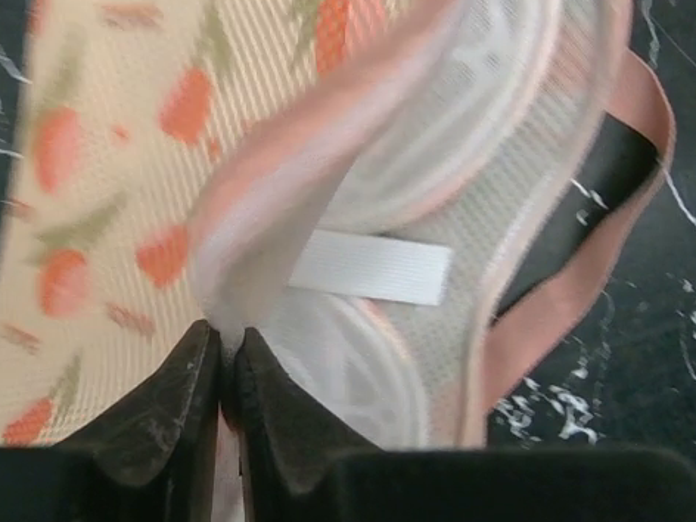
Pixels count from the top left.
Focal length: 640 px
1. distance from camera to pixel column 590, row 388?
26.5 centimeters, roughly.
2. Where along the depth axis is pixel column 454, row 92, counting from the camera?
About 21.7 centimeters.
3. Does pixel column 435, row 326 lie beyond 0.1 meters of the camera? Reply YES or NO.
YES
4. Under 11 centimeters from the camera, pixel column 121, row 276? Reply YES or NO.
NO
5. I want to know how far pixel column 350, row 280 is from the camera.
Around 23.1 centimeters.
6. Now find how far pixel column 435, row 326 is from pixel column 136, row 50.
It's about 14.6 centimeters.
